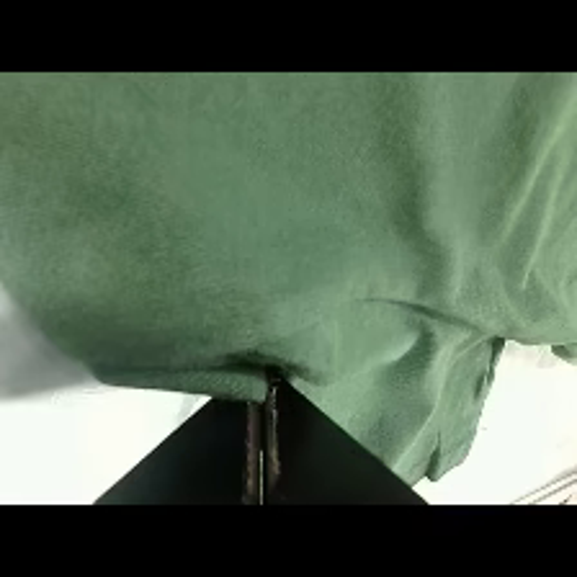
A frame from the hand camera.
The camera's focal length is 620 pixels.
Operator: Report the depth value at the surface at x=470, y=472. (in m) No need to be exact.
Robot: Estimated at 0.36 m.
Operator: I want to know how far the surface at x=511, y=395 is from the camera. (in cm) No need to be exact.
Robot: Maybe 33 cm.
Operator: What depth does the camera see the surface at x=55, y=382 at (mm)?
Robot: The surface at x=55, y=382 sits about 142 mm away.
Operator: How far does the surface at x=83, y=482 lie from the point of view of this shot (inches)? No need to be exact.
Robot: 7 in or so.
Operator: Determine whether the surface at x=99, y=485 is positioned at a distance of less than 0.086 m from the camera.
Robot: No.
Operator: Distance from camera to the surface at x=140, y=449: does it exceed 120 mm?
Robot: Yes.
